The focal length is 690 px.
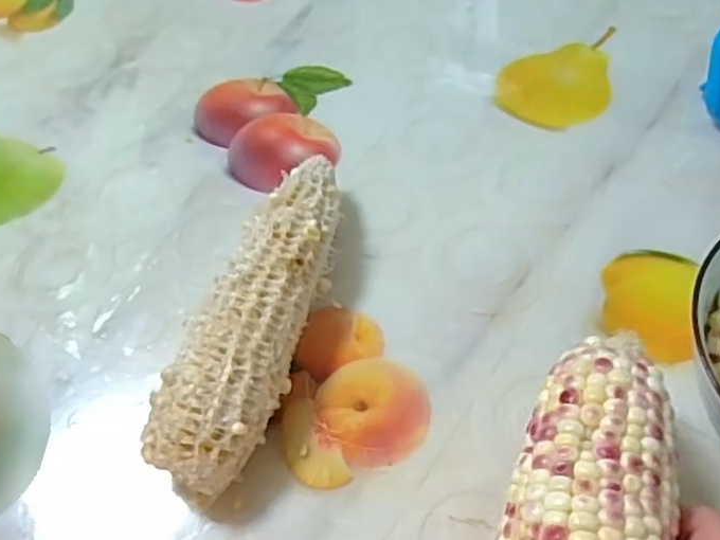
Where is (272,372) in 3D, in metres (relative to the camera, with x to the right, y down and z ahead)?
(-0.035, 0.041, 0.281)

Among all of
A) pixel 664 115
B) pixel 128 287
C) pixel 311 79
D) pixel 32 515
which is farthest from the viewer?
pixel 311 79

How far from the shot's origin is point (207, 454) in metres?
0.260

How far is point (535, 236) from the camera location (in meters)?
0.346

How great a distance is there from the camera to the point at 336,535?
0.885 ft

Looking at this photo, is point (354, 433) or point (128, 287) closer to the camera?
point (354, 433)

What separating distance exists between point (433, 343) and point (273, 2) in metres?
0.291

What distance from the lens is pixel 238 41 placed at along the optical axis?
1.495 feet

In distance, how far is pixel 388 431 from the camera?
29.3 centimetres

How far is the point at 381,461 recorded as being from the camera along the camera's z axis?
286 mm

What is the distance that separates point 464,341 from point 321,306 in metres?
0.067

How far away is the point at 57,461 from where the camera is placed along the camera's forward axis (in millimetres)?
299

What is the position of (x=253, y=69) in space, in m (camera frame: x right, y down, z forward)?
(-0.068, -0.127, 0.441)

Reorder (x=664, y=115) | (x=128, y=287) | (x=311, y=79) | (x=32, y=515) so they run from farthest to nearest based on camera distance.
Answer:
(x=311, y=79) → (x=664, y=115) → (x=128, y=287) → (x=32, y=515)

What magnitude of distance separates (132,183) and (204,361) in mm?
160

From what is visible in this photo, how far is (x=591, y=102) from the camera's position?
0.397 m

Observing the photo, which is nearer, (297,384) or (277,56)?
(297,384)

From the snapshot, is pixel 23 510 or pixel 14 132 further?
pixel 14 132

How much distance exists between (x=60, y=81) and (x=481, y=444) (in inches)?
13.79

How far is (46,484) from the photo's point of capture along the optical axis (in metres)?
0.294

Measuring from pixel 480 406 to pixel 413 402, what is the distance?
0.094 ft

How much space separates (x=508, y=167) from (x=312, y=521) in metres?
0.209

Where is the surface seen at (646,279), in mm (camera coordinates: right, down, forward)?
(135, 4, 326)
